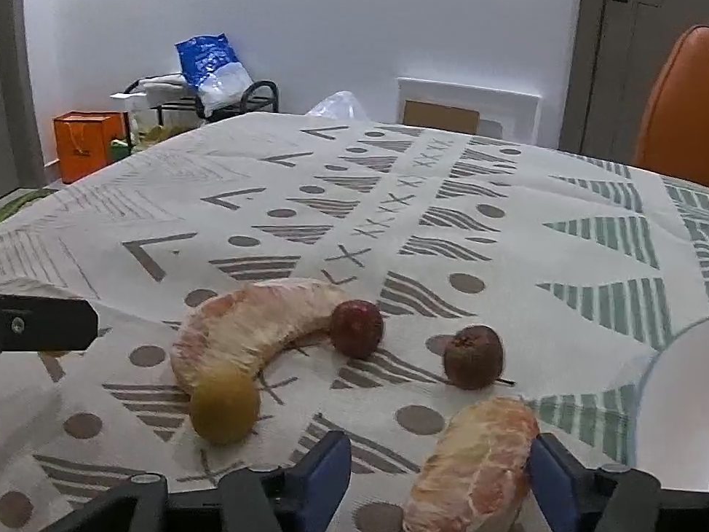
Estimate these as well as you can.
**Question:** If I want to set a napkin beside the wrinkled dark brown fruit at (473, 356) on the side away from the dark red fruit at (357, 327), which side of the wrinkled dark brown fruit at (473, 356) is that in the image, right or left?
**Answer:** Right

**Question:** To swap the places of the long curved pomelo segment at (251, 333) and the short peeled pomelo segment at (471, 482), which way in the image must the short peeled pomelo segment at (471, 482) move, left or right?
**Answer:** Left

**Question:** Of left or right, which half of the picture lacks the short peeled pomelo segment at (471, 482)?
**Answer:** Left

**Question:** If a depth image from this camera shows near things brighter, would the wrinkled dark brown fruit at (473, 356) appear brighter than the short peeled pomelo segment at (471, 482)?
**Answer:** No

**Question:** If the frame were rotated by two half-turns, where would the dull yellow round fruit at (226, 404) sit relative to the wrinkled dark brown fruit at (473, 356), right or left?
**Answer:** Left

